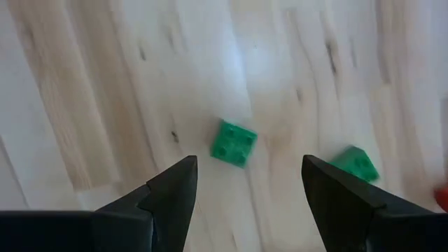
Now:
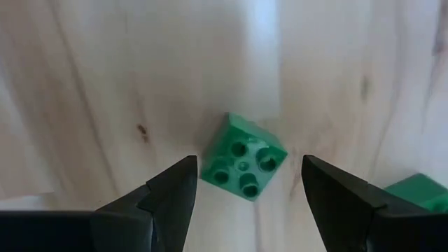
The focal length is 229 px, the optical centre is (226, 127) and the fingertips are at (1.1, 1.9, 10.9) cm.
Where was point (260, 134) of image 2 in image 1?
[242, 127]
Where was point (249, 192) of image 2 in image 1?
[240, 161]
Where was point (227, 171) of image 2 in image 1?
[225, 148]
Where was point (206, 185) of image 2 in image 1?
[213, 159]
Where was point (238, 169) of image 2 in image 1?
[230, 145]
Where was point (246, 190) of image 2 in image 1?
[238, 159]
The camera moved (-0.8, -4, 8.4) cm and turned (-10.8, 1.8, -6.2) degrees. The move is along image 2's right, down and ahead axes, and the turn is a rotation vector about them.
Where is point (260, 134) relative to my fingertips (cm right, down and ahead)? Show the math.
Same point in image 1: (242, 127)
Lens distortion: small
With the camera's turn undone = (242, 127) rotated by (10.8, -1.8, 6.2) degrees = (237, 85)
Shift in y = 85 − 134 = -49 px
Pixels from centre = 85 − 127 = -42 px
Depth = (focal length × move down − pixels from centre × move ahead) ÷ shift = (229 × (-4) − (-42) × 8.4) ÷ (-49) = (-916 − (-352.8)) ÷ (-49) = -563.2 ÷ (-49) = 11.5 cm
Right of the camera = (x − centre x) × depth ÷ focal length = (260 − 226) × 11.5 ÷ 229 = 1.7 cm
Down from the camera = (y − centre y) × depth ÷ focal length = (134 − 127) × 11.5 ÷ 229 = 0.4 cm
Offset = (right, down, depth) − fingertips = (1.7, 0.4, 11.5) − (1.1, 1.9, 10.9) = (0.6, -1.5, 0.6) cm
Between the fingers? maybe
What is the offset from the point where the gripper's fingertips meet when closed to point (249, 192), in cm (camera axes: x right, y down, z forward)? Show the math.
Same point in image 1: (240, 161)
Lens distortion: small
With the camera's turn undone = (240, 161) rotated by (10.8, -1.8, 6.2) degrees = (231, 119)
Shift in y = 119 − 192 = -73 px
Pixels from centre = 119 − 127 = -8 px
Depth = (focal length × move down − pixels from centre × move ahead) ÷ shift = (229 × (-4) − (-8) × 8.4) ÷ (-73) = (-916 − (-67.2)) ÷ (-73) = -848.8 ÷ (-73) = 11.6 cm
Right of the camera = (x − centre x) × depth ÷ focal length = (249 − 226) × 11.6 ÷ 229 = 1.2 cm
Down from the camera = (y − centre y) × depth ÷ focal length = (192 − 127) × 11.6 ÷ 229 = 3.3 cm
Offset = (right, down, depth) − fingertips = (1.2, 3.3, 11.6) − (1.1, 1.9, 10.9) = (0.1, 1.4, 0.7) cm
Between the fingers? maybe
